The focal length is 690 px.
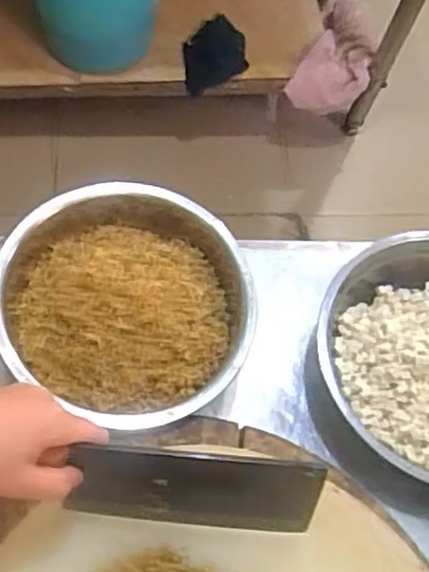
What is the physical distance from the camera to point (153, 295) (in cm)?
60.3

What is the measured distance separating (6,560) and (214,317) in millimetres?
273

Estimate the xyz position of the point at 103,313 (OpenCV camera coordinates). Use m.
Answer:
(-0.096, 0.023, 0.583)

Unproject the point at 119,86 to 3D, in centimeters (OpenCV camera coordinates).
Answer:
(-23.3, -48.3, 163.8)

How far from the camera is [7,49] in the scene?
1.607m

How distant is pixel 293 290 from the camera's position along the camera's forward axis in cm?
73.9

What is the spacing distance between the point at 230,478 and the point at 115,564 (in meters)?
0.111

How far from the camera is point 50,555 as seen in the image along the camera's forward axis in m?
0.503

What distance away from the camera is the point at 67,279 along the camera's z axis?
60.2 centimetres

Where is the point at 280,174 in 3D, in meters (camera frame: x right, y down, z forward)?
(0.170, -0.304, 1.905)

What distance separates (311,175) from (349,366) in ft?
4.204

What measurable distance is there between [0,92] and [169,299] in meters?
1.188

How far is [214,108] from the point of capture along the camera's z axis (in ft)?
6.050

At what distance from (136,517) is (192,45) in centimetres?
142.3

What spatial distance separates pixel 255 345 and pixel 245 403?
62 millimetres

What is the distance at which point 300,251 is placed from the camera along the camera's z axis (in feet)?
2.515

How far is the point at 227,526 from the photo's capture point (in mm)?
522

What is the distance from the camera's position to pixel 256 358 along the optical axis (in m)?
0.711
